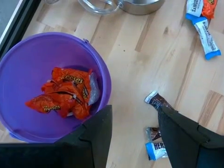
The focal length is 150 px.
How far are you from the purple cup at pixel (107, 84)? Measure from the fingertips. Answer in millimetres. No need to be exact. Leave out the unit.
97
